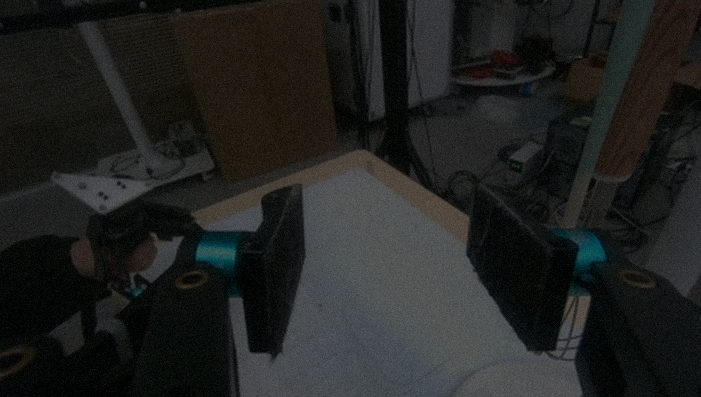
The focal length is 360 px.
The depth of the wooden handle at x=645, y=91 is 0.16 meters.
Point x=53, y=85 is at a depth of 2.10 meters.
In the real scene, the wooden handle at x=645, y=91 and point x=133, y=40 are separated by 2.59 meters, point to point.
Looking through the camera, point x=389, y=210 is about 0.67 meters away.
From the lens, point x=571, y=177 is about 1.57 meters away.
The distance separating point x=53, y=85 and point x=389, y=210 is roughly 2.41 meters.
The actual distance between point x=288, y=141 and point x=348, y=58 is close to 0.66 meters.
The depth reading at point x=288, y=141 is 2.14 meters.
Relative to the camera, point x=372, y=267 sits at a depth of 0.56 meters.
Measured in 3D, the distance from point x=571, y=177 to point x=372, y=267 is 1.39 meters.
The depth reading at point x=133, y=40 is 2.12 meters.
